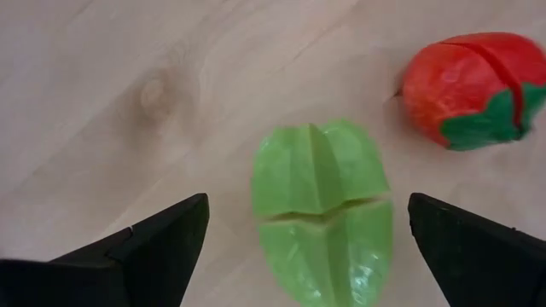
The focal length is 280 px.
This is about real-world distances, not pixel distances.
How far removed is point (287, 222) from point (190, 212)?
34mm

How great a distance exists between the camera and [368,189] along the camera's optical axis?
9.5 centimetres

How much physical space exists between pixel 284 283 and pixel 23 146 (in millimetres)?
144

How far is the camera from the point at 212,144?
0.131 meters

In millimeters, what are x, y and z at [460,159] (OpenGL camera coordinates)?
(84, -2, -124)

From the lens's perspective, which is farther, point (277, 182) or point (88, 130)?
point (88, 130)

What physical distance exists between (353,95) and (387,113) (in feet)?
0.059

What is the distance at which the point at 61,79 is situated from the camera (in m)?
0.137

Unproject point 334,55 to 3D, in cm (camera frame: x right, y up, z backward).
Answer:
(2.8, 4.7, -13.0)

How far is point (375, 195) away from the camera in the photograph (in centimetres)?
10.1

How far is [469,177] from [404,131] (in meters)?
0.036

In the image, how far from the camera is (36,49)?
139mm

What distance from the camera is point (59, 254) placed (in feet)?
0.439

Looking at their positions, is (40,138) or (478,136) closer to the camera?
(478,136)

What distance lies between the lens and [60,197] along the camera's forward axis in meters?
0.135

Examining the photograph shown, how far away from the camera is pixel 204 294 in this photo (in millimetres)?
129

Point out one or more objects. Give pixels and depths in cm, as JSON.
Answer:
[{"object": "table", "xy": [101, 101], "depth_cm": 13.5}]
